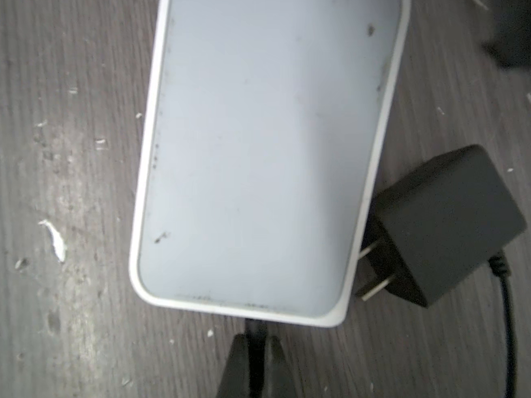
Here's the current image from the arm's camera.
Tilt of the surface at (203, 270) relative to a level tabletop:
5 degrees
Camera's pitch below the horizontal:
81 degrees
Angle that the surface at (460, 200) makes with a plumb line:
88 degrees
